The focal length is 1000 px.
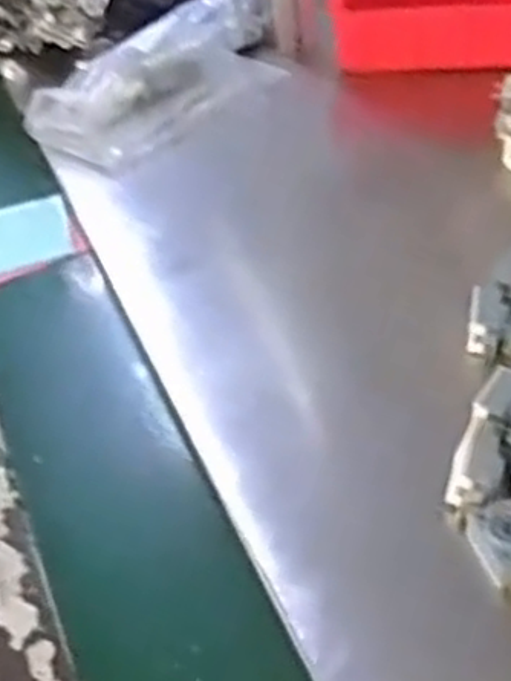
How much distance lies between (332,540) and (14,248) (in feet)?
1.816

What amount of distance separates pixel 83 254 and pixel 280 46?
344mm

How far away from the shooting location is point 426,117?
1034mm

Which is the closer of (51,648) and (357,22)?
(51,648)

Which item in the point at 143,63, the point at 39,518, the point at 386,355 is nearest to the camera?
the point at 39,518

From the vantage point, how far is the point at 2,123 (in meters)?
1.075

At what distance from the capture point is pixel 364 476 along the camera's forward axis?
1149 mm

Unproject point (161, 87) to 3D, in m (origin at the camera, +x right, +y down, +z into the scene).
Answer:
(-0.088, -0.237, 0.930)

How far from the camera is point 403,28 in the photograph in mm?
937

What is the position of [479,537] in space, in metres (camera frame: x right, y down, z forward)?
(0.115, 0.101, 0.508)

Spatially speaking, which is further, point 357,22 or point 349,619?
point 349,619

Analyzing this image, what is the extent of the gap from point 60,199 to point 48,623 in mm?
399

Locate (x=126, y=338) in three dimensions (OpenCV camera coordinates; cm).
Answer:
(-8.8, -0.1, 69.3)

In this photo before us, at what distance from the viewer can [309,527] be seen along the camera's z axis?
1.198 m

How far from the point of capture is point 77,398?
663mm

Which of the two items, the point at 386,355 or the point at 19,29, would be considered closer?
the point at 19,29

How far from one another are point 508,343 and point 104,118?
438mm

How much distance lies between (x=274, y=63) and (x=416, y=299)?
30.5cm

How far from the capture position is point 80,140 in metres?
0.878

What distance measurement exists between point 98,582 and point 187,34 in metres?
0.574

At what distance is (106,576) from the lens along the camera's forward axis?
560mm

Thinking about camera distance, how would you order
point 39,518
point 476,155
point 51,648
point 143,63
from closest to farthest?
1. point 51,648
2. point 39,518
3. point 143,63
4. point 476,155

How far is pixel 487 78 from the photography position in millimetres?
957
